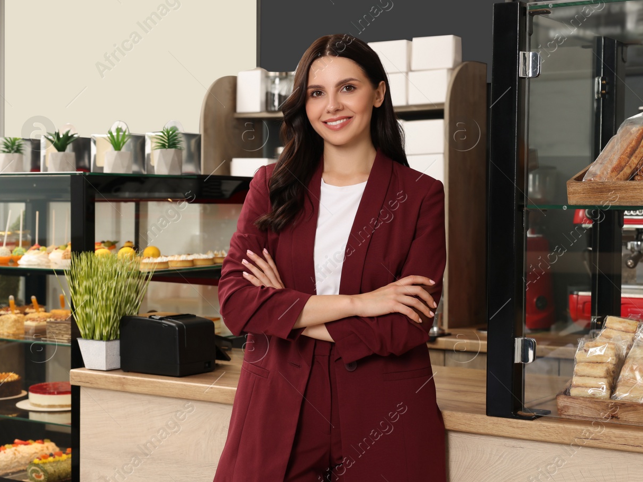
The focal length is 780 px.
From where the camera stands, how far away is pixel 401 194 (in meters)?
1.74

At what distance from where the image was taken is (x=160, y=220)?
3.12m

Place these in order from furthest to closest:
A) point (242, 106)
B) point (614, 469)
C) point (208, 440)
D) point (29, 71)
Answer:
point (29, 71)
point (242, 106)
point (208, 440)
point (614, 469)

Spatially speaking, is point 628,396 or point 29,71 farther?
point 29,71

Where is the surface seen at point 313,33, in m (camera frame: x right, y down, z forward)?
(-0.05, -1.22, 4.59)

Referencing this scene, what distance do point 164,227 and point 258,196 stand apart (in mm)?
1433

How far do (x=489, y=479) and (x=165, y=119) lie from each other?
12.6ft

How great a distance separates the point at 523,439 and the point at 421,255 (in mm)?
478

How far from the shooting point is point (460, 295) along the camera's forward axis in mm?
3953

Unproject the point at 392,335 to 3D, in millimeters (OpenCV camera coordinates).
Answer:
(150, 198, 1639)

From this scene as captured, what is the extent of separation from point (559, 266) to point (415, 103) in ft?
7.37

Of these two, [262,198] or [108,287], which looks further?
[108,287]

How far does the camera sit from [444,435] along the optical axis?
1830 mm

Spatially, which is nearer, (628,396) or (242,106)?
(628,396)

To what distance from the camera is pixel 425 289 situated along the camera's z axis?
5.53 feet

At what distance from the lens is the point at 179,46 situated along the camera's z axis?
16.7 ft

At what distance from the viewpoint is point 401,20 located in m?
4.35

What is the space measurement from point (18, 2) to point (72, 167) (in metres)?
3.12

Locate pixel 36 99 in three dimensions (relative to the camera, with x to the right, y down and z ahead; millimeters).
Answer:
(-1981, -987, 5531)

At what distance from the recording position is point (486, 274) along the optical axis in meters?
4.13

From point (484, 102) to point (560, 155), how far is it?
2.27 metres

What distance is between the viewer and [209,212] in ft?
11.0

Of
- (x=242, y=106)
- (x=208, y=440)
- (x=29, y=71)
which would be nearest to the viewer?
(x=208, y=440)
